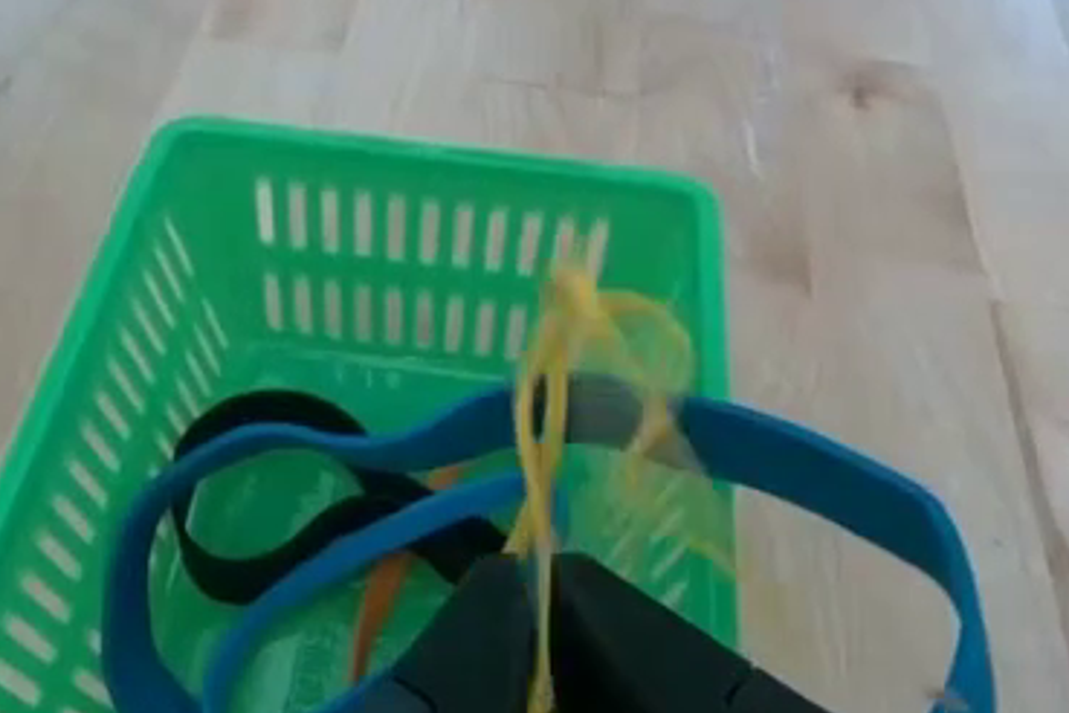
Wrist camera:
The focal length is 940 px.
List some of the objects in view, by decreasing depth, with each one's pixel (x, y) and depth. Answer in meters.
1. orange rubber band: [386, 581]; 0.193 m
2. black rubber band: [227, 578]; 0.184 m

